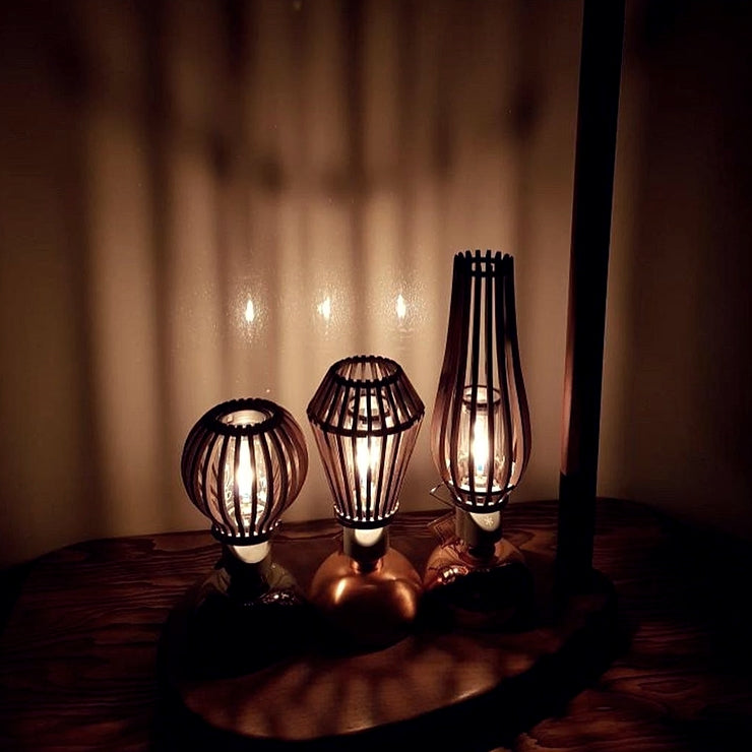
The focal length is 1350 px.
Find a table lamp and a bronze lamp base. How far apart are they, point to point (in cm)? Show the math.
Table lamp: at (479, 443), depth ≈ 108.7 cm
Bronze lamp base: at (366, 599), depth ≈ 106.6 cm
Gap in the image plane ≈ 15.2 cm
Depth gap = 108.7 - 106.6 = 2.1 cm
Total distance = sqrt(gap in the image plane^2 + depth gap^2) = sqrt(15.2^2 + 2.1^2) = 15.3 cm
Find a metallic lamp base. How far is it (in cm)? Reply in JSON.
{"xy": [243, 618], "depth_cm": 104.6}
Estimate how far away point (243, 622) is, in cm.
104.5
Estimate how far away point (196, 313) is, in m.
1.20
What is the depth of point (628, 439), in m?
1.34
